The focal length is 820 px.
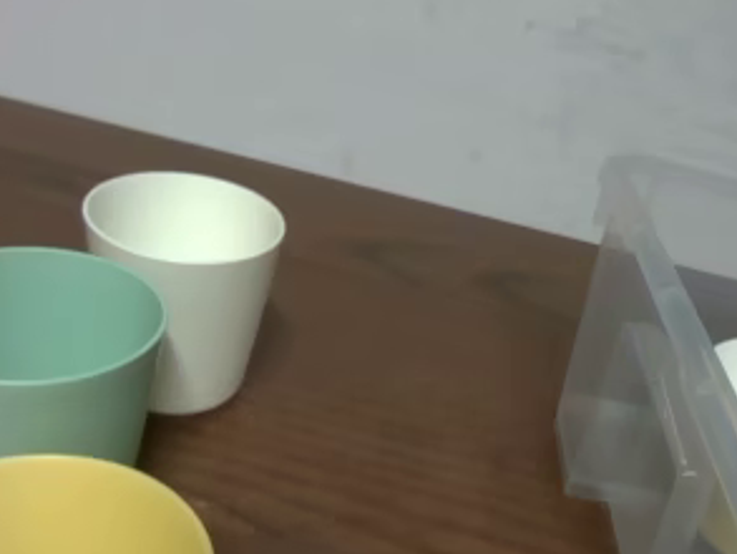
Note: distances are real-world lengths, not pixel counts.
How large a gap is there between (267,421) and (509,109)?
1.028 ft

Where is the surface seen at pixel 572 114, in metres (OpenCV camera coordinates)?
(0.144, -0.114, 0.570)

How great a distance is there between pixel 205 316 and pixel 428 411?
124mm

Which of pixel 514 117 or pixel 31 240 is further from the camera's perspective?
pixel 514 117

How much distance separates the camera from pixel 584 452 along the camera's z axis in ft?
1.148

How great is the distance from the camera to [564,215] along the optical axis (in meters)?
0.602

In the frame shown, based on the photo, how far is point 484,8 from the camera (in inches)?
21.83

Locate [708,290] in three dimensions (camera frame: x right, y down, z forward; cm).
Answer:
(16.1, 0.6, 36.9)

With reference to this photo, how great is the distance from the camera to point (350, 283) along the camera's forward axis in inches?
19.08

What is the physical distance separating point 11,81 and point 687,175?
1.633 ft

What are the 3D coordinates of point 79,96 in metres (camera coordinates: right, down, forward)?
(-0.202, -0.127, 0.637)

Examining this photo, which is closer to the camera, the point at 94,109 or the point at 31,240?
the point at 31,240

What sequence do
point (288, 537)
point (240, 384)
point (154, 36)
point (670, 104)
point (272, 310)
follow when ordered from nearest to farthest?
point (288, 537) → point (240, 384) → point (272, 310) → point (670, 104) → point (154, 36)

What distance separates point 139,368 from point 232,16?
38.7 centimetres

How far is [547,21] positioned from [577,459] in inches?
12.62

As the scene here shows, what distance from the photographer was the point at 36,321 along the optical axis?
303mm

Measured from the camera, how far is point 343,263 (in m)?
0.505

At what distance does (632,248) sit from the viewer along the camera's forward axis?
27.7cm

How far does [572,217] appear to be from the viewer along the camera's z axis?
60.0 cm

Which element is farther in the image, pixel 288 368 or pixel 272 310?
pixel 272 310

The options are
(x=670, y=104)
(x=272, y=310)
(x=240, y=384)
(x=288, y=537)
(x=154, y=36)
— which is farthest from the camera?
(x=154, y=36)

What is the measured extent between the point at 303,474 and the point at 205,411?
54 millimetres

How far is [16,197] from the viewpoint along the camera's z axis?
19.74 inches
